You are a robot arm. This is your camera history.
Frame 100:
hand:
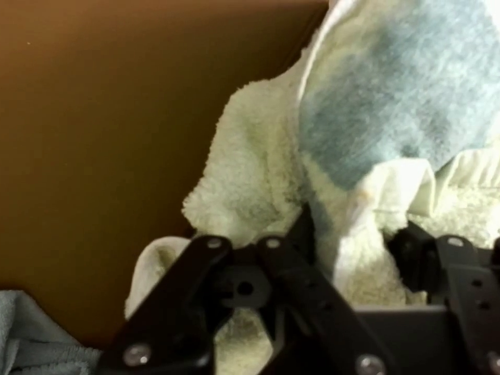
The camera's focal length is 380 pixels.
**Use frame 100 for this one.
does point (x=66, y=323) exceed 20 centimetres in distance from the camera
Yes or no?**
yes

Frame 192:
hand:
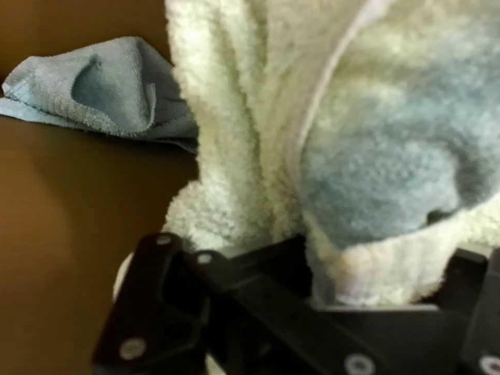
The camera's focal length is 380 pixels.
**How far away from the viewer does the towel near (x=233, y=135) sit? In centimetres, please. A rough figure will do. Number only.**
13

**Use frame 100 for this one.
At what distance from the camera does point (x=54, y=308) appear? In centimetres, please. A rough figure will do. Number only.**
40

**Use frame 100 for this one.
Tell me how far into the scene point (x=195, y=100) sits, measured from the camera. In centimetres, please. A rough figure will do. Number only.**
38

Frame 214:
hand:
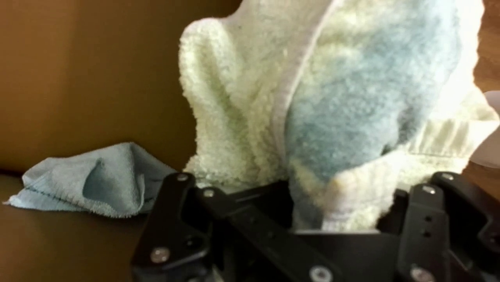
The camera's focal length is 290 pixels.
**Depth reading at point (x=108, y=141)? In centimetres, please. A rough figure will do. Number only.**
37

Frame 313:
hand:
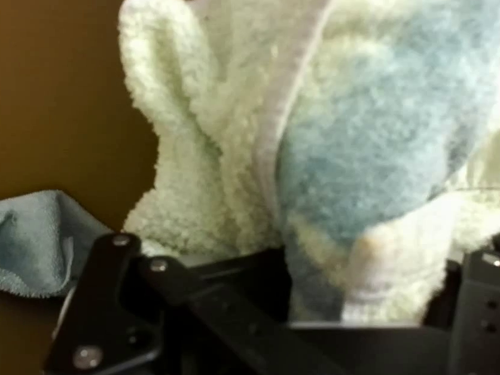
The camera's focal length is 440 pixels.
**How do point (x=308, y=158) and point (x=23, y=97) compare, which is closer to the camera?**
point (x=308, y=158)

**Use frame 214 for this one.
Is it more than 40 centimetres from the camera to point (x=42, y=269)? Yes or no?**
no

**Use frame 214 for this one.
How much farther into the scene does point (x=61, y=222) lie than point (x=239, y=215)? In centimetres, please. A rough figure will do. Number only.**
22

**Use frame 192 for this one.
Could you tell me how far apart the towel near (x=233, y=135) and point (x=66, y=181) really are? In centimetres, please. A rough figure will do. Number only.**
18

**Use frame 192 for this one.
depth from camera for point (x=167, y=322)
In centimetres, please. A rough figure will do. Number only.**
9

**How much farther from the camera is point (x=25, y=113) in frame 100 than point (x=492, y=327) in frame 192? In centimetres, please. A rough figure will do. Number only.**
29

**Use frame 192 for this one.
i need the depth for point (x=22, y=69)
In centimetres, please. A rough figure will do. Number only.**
38

